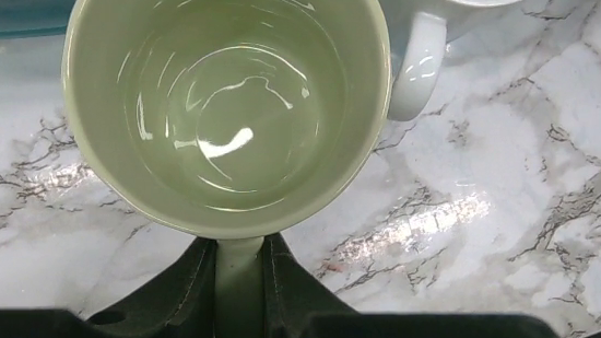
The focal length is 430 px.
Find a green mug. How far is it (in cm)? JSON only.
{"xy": [225, 80], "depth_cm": 16.2}
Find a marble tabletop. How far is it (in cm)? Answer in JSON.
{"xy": [478, 213], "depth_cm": 25.0}
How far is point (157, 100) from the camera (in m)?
0.158
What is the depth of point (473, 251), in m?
0.250
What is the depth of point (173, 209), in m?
0.133
